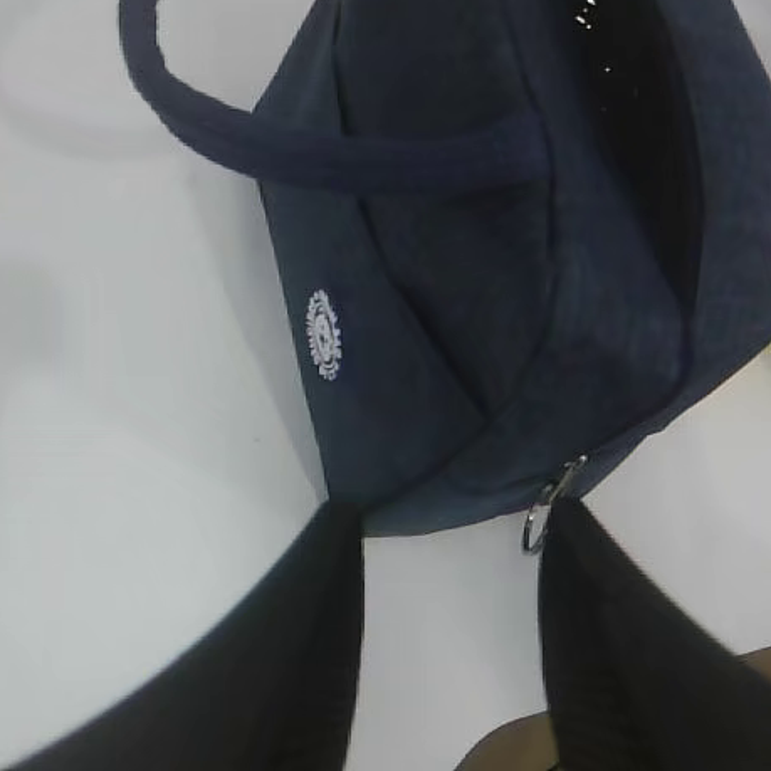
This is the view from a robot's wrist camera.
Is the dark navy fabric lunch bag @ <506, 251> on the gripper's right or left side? Right
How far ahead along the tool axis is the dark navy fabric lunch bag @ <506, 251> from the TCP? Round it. About 11 cm
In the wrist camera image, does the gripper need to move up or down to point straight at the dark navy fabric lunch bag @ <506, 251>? Up
